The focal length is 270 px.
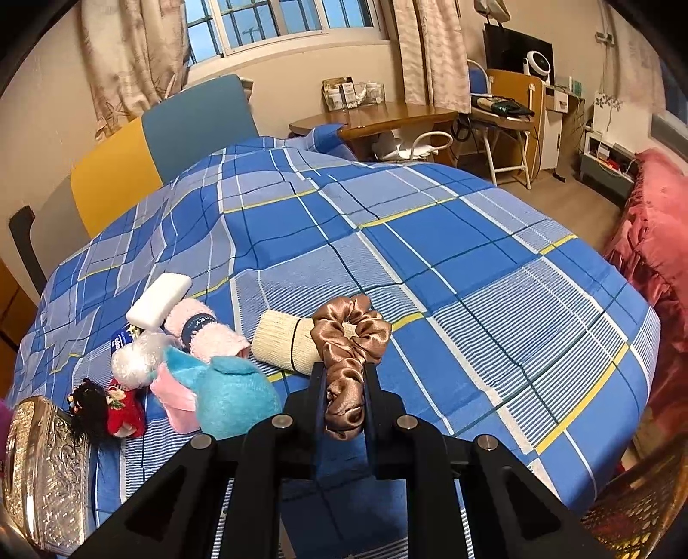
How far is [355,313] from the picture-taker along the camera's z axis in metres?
0.135

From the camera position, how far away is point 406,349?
8.18 inches

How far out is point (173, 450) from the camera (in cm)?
17.2

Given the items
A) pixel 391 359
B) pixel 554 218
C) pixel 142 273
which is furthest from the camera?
pixel 554 218

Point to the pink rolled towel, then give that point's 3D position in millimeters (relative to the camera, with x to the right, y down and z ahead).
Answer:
[206, 331], at (-122, 28, 215)

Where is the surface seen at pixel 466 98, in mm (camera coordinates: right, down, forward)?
(637, -1035, 945)

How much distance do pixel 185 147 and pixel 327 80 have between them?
742 millimetres

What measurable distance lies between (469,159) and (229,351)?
5.778ft

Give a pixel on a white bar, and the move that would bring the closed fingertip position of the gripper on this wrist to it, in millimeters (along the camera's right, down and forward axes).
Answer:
(158, 301), offset (-235, -36, 150)

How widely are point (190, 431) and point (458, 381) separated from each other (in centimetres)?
21.9

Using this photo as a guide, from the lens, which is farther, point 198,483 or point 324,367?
point 324,367

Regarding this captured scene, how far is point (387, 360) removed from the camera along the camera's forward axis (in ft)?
0.671

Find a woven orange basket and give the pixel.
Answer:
(636, 511)

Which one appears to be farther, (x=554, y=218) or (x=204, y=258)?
(x=554, y=218)

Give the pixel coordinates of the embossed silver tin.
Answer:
(41, 473)

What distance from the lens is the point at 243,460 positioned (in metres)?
0.055

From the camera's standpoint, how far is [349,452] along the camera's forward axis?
15.9cm

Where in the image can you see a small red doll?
[115, 408]

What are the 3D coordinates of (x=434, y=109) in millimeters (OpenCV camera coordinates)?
(369, -762, 803)

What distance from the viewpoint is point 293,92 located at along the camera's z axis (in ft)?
3.017

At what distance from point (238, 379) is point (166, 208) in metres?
0.573

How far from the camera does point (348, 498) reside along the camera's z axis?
13.6cm

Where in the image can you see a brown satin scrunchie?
[351, 344]
